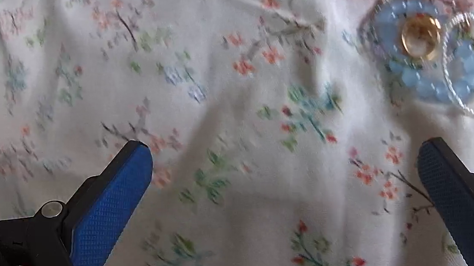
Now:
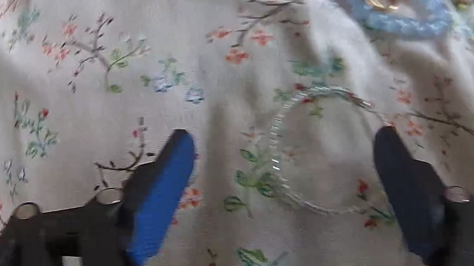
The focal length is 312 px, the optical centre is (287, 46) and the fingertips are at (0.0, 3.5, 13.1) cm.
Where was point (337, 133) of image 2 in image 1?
[299, 169]
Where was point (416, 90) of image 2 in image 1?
[409, 152]
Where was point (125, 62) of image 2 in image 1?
[150, 46]
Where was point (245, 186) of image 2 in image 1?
[199, 185]
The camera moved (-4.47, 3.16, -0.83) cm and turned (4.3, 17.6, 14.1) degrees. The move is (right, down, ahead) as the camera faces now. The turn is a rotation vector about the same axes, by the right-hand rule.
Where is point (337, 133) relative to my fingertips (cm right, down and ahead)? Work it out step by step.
In image 1: (299, 169)
Lens distortion: small
With the camera's turn undone = (299, 169) rotated by (-4.3, -17.6, -14.1) degrees = (236, 205)
Shift in x = 236 − 337 = -101 px
Pixels from centre = 236 − 287 = -51 px
Depth = (focal length × move right − pixels from centre × move ahead) / shift = (312 × (-4.47) − (-51) × (-0.83)) / (-101) = (-1394.64 − 42.33) / (-101) = -1436.97 / (-101) = 14.2 cm
Right of the camera ≈ 2.4 cm
Down from the camera ≈ 4.1 cm
From the fingertips = (right, down, depth) − fingertips = (2.4, 4.1, 14.2) − (0.0, 3.5, 13.1) = (2.4, 0.6, 1.1) cm
Between the fingers? maybe
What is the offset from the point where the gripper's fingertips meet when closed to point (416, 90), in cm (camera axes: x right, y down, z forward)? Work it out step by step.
In image 1: (409, 152)
Lens distortion: significant, but it mostly cancels in the depth
With the camera's turn undone = (409, 152) rotated by (-4.3, -17.6, -14.1) degrees = (333, 149)
Shift in x = 333 − 416 = -83 px
Pixels from centre = 333 − 287 = 46 px
Depth = (focal length × move right − pixels from centre × move ahead) / shift = (312 × (-4.47) − 46 × (-0.83)) / (-83) = (-1394.64 − (-38.18)) / (-83) = -1356.46 / (-83) = 16.3 cm
Right of the camera ≈ 7.2 cm
Down from the camera ≈ 2.5 cm
From the fingertips = (right, down, depth) − fingertips = (7.2, 2.5, 16.3) − (0.0, 3.5, 13.1) = (7.2, -1.0, 3.2) cm
Between the fingers? no
